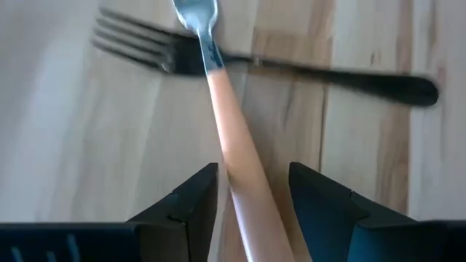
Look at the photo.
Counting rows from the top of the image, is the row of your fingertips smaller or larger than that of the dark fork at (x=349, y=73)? larger
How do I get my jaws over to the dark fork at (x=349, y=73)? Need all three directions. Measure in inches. right 2.0, up 1.7, forward 1.3
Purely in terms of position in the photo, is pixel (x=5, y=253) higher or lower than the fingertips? lower
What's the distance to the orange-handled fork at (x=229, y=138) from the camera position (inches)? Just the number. 4.2
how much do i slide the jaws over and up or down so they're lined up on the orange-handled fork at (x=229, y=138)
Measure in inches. left 0.5, up 0.7
